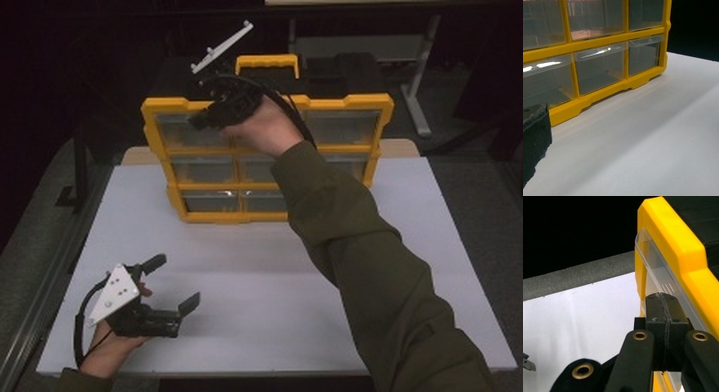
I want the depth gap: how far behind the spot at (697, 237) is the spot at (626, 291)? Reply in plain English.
About 37.4 centimetres.

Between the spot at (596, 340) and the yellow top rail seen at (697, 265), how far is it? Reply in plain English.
34.1 centimetres or so.

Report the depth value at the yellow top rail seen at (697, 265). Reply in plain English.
The depth is 9.2 centimetres.

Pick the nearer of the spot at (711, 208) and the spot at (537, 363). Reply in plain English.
The spot at (711, 208).

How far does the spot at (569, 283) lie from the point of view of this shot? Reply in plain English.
127.4 centimetres or so.

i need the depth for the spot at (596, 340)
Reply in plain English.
Depth: 39.8 centimetres.

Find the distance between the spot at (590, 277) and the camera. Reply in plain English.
Approximately 128.6 centimetres.

